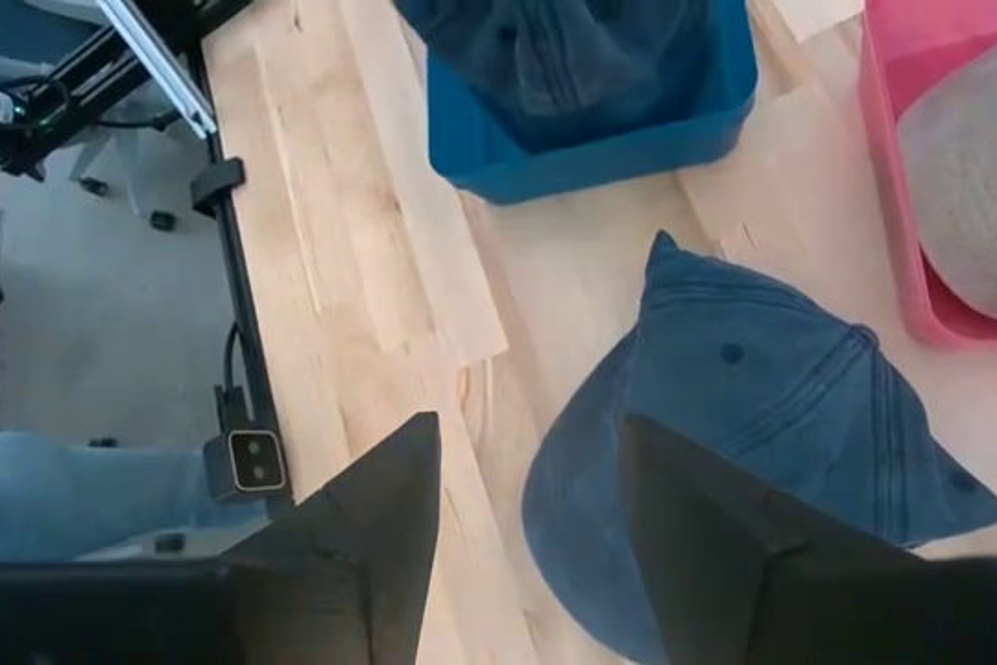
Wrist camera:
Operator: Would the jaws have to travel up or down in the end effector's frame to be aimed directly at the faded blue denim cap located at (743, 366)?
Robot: down
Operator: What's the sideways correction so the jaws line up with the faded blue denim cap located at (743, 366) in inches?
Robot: 4.4 inches to the right
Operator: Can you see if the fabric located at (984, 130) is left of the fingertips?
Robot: nope
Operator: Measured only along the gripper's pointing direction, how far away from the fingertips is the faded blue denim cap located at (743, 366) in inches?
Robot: around 6.2 inches
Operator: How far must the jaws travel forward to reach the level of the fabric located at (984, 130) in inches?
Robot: around 7.2 inches
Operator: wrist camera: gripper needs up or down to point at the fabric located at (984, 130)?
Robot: up
